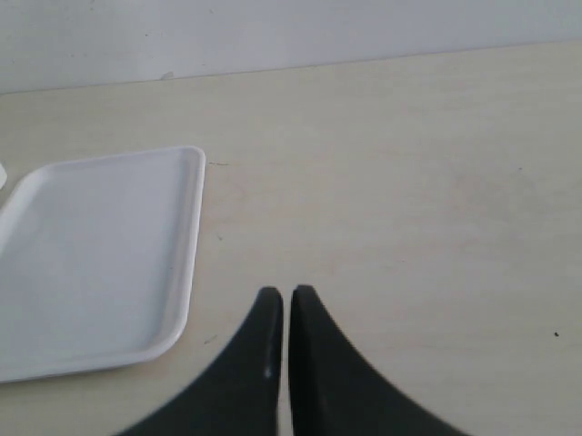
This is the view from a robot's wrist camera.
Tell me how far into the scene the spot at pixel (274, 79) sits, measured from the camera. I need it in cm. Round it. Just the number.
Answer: 64
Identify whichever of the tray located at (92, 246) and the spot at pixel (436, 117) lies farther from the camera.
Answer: spot at pixel (436, 117)
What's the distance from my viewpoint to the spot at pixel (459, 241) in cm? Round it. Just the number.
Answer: 35
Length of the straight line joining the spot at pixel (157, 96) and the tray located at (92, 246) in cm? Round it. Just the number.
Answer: 31
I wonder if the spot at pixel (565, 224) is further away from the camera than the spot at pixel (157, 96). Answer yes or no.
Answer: No
